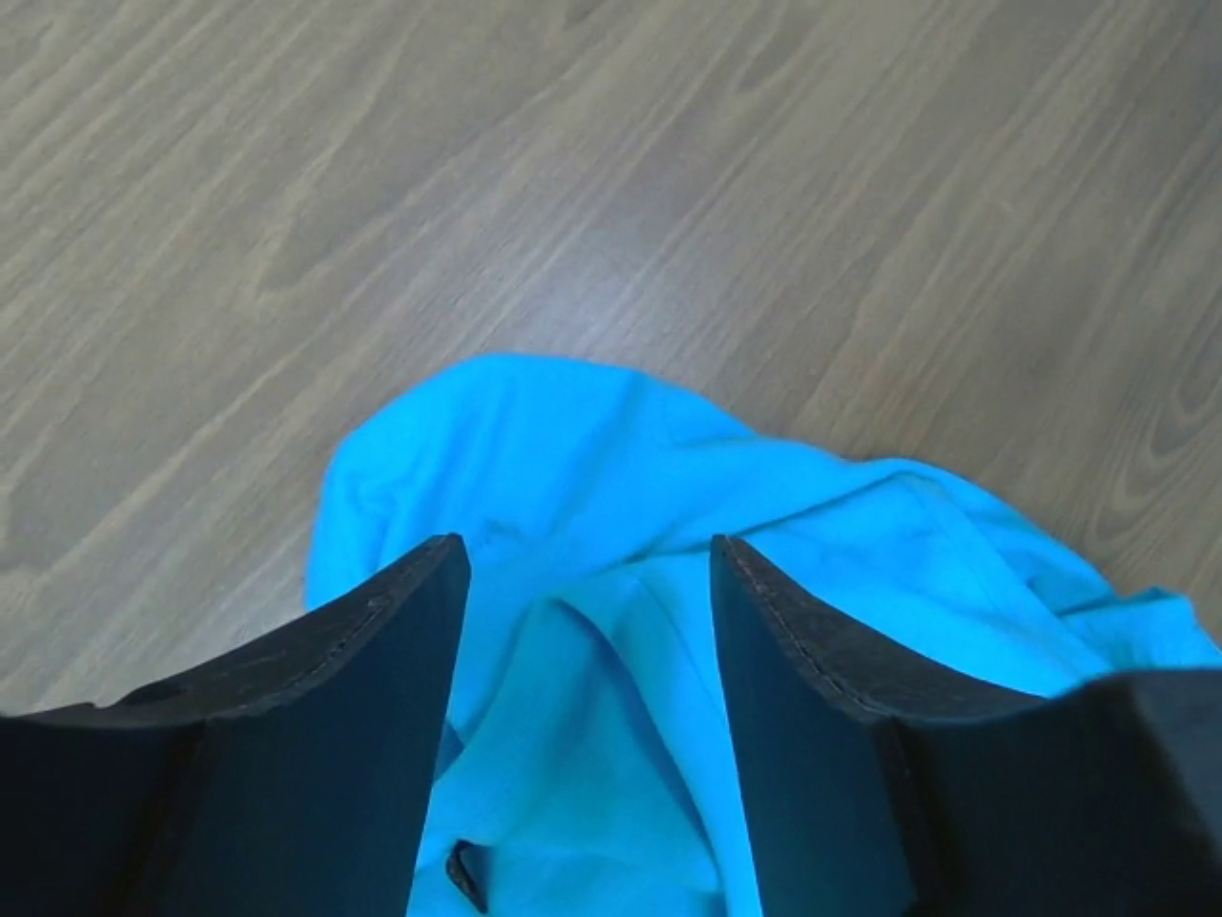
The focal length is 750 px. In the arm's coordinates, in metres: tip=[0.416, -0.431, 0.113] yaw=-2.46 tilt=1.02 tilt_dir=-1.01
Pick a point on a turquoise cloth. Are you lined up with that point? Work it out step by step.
Turquoise cloth: pixel (587, 482)
Spot straight below the gripper: (560, 553)
Gap right in the image ~ 0.008 m
Gap up in the image ~ 0.019 m
Image right, in the arm's axes = (cos(yaw), sin(yaw)) = (cos(-2.46), sin(-2.46)) = (-0.777, -0.630)
Image up, in the arm's axes = (-sin(yaw), cos(yaw)) = (0.630, -0.777)
Move = gap right * image right + gap up * image up = 0.008 * (-0.777, -0.630) + 0.019 * (0.630, -0.777) = (0.006, -0.020) m
Goal = tip + move = (0.416, -0.431) + (0.006, -0.020) = (0.422, -0.451) m
Distance to move = sqrt(0.006**2 + (-0.020)**2) = 0.021 m
Lined up (within 0.02 m)? 0.021 >= 0.02, so no
